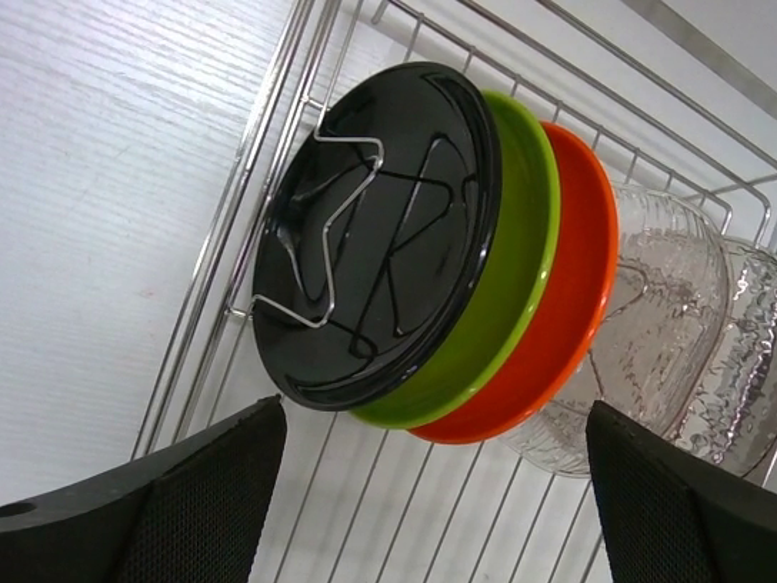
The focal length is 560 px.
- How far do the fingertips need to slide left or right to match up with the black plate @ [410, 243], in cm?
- left by 1.1 cm
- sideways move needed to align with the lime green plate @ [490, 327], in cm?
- right by 1.8 cm
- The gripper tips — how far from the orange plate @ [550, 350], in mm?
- 75 mm
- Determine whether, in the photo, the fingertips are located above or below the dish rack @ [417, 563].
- above
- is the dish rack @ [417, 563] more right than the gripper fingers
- no
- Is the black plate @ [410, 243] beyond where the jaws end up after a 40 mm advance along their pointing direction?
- yes
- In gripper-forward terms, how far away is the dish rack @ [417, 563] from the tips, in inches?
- 1.6 in
